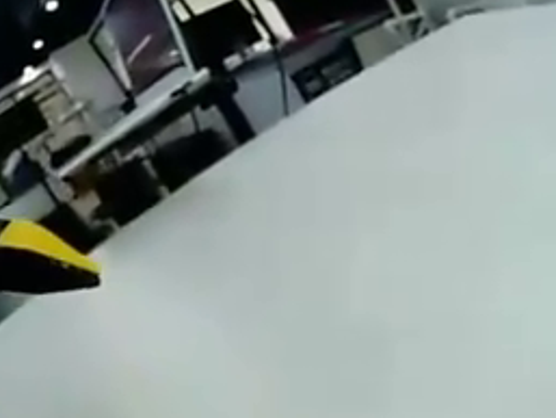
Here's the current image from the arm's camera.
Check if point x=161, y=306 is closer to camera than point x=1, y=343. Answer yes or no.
yes
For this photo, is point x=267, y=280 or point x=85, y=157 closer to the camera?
point x=267, y=280
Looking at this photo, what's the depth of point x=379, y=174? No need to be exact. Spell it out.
thirty-five centimetres
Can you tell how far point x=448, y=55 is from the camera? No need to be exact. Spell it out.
sixty-three centimetres
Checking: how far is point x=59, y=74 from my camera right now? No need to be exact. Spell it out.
four hundred sixteen centimetres
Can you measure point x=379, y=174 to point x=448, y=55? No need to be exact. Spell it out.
thirty-nine centimetres
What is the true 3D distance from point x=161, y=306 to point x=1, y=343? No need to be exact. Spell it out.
twenty-three centimetres
